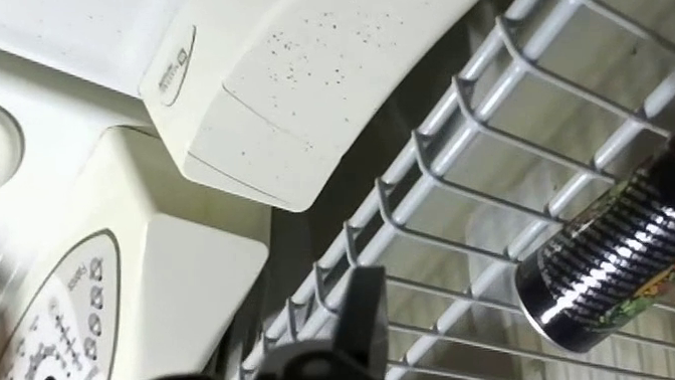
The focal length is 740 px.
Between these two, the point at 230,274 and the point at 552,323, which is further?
the point at 230,274

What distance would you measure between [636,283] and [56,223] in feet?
1.753

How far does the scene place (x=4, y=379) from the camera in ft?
2.412

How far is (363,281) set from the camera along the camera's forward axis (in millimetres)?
146

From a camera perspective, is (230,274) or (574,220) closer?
(574,220)

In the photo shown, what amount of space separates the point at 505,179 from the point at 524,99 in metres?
0.035

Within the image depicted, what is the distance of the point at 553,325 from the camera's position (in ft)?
0.805

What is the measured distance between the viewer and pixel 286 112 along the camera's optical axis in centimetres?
51.3

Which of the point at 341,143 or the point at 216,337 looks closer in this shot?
the point at 341,143

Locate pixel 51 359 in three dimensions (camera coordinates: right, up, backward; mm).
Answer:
(-238, -144, -667)

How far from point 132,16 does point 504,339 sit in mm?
353

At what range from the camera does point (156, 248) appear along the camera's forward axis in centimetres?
56.3

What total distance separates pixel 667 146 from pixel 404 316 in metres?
0.125

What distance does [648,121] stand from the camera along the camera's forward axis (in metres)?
0.228

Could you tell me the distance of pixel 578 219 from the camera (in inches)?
9.62

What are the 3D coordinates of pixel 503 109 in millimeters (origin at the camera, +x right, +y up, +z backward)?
(52, 25, -225)

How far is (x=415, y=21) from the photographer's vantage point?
448mm

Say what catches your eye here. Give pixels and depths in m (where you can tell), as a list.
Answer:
- black bottle (647, 238): 0.220 m
- wire shelf (445, 168)
